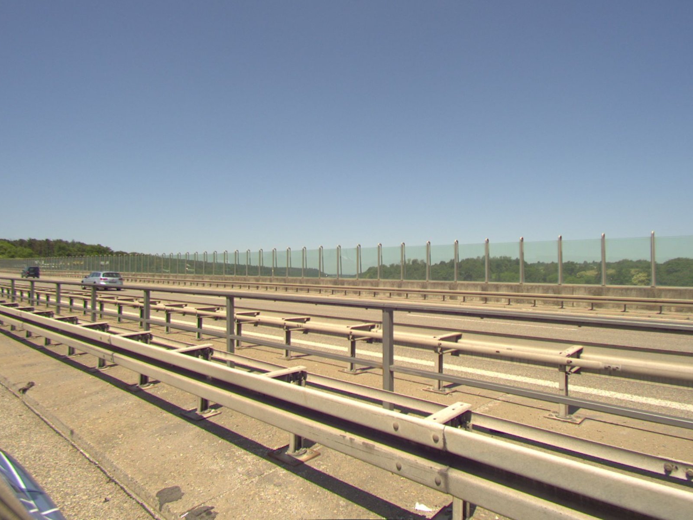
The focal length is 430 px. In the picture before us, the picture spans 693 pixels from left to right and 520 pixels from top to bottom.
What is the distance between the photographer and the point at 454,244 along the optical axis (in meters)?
26.0

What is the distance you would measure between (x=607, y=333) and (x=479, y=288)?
12.8 m

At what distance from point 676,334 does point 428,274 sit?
630 inches

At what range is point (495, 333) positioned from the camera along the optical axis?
11.6 metres

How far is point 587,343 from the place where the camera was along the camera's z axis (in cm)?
970

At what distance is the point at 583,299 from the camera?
20.0m

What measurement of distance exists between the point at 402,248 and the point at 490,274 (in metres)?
6.44

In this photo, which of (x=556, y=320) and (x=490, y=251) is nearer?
(x=556, y=320)

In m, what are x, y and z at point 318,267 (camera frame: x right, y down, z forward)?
(-2.18, 0.58, 34.09)

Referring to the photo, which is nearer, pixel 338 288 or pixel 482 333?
pixel 482 333

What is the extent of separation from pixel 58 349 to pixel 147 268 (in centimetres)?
5285

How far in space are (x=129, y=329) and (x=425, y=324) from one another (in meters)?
8.43

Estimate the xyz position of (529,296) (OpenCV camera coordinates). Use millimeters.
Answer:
(9293, 1797, 21683)

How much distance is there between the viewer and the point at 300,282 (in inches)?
1397

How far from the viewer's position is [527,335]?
11184 millimetres

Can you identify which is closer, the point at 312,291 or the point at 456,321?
the point at 456,321

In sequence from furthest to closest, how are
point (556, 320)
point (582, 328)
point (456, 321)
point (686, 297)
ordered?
point (686, 297)
point (556, 320)
point (456, 321)
point (582, 328)

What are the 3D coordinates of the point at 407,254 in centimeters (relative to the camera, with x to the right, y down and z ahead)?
(404, -34, 2846)

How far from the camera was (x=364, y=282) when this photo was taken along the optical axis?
30.8 m

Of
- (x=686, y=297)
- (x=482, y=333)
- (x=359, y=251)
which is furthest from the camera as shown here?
(x=359, y=251)

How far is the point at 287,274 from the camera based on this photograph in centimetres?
3693

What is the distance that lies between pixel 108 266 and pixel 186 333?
6419 centimetres

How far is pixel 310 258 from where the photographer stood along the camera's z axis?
35.1m
